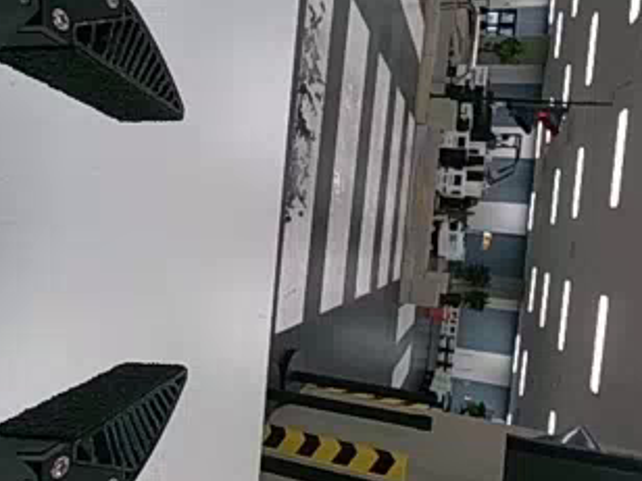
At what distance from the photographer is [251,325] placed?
0.575 metres

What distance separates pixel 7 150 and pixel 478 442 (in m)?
2.692

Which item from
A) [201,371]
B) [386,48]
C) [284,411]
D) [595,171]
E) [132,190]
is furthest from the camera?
[595,171]

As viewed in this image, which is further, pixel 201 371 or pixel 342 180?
pixel 342 180

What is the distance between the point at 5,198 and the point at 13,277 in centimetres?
4.7

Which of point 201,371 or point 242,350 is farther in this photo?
point 242,350

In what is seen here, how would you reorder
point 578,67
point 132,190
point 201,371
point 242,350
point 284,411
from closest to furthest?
point 132,190 → point 201,371 → point 242,350 → point 284,411 → point 578,67

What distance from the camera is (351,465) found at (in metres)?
2.179

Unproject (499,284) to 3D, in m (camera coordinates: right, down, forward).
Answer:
(4.732, 1.161, 11.719)

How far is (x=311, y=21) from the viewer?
2.527 m

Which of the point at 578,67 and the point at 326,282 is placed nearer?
the point at 326,282

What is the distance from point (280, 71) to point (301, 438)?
83.41 inches

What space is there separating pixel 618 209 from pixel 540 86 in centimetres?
799.0

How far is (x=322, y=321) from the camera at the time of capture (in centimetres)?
328.2

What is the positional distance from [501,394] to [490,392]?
266 millimetres

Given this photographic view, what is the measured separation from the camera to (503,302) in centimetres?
1167.5

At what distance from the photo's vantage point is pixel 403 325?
7221 mm

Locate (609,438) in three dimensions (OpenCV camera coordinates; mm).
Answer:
(3260, 2240, 4879)

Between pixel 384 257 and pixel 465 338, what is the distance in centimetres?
798.8

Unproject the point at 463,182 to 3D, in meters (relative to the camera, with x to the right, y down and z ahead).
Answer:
(2.921, -1.193, 9.073)

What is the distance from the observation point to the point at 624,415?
14.860 feet

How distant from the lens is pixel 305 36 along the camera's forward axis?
2472 millimetres

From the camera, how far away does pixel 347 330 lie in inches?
155.44
